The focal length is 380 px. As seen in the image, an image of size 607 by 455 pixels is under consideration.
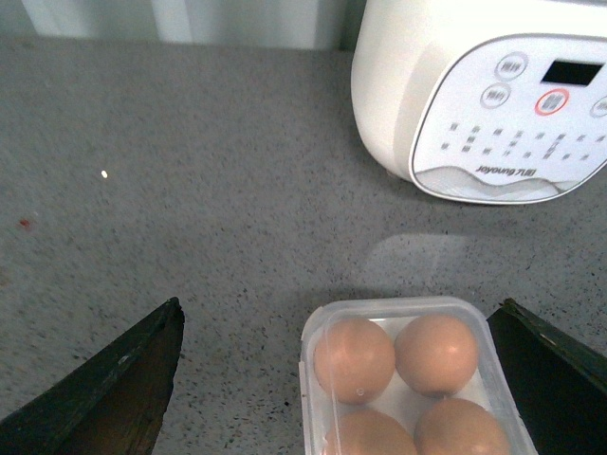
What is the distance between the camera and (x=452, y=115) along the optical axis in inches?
9.63

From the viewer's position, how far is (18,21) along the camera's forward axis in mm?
445

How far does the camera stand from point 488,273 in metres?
0.290

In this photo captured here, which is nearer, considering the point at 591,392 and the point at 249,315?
the point at 591,392

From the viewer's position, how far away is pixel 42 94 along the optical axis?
38.4 centimetres

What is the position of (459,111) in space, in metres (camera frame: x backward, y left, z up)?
(-0.242, -0.101, 0.078)

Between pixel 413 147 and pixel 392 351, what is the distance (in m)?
0.149

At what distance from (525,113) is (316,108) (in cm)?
21.5

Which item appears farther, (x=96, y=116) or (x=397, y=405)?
(x=96, y=116)

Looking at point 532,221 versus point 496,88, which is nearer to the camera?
point 496,88

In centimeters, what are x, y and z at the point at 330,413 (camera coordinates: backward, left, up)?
(-16.5, -1.2, -7.9)

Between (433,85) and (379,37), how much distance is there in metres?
0.071

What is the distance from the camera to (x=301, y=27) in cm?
45.7

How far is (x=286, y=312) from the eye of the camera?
0.254 m

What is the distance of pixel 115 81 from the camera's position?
408 mm

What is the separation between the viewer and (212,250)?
281 mm

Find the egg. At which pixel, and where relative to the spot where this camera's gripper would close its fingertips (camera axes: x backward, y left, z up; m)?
(354, 358), offset (-0.075, -0.015, -0.037)

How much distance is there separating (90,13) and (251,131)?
0.857ft
